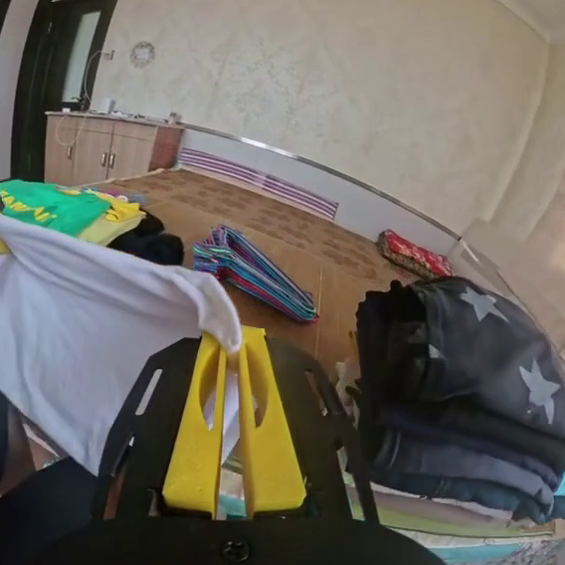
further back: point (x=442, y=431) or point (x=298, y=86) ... point (x=298, y=86)
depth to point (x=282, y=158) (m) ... 2.2
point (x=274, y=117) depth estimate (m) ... 2.1
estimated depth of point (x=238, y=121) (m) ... 2.1
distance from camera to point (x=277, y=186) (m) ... 2.3
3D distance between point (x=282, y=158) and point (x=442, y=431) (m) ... 2.3
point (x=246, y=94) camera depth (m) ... 2.0
